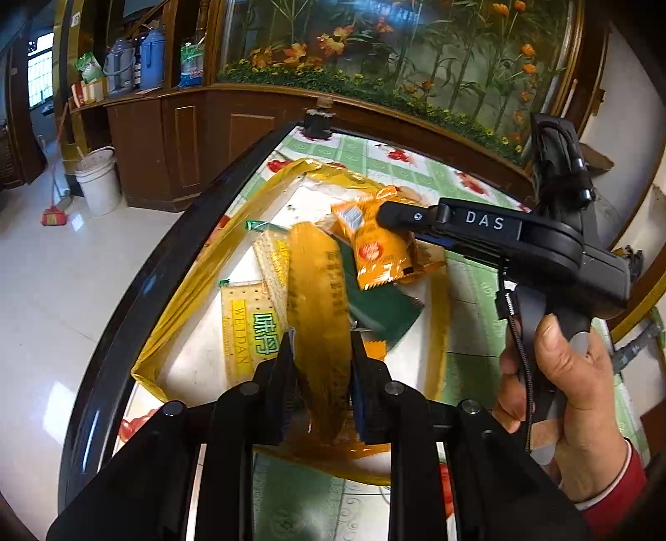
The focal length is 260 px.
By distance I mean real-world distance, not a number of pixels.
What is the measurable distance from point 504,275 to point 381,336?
9.3 centimetres

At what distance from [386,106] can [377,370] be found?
4.184 feet

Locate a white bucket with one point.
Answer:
(97,178)

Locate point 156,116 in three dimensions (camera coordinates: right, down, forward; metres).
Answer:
(-0.801, -0.765, 0.886)

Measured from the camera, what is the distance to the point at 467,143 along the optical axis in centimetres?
101.5

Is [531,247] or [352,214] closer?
[531,247]

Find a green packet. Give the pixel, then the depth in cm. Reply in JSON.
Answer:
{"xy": [383, 308], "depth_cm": 17.9}

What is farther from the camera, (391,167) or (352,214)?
(391,167)

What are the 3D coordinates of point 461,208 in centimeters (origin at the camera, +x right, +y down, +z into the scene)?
(7.4, -3.4, 11.7)

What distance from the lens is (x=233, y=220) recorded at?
0.195 m

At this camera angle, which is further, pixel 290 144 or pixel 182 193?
pixel 182 193

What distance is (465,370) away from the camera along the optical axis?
0.654ft

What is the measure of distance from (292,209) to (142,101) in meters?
1.244

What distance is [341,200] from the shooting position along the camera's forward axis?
31.8 cm

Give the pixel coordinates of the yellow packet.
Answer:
(318, 283)

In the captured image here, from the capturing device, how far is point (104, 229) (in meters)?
1.150

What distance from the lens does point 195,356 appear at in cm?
16.4

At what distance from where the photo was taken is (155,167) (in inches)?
43.48

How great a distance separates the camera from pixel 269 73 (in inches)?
36.27

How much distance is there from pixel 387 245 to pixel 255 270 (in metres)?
0.116
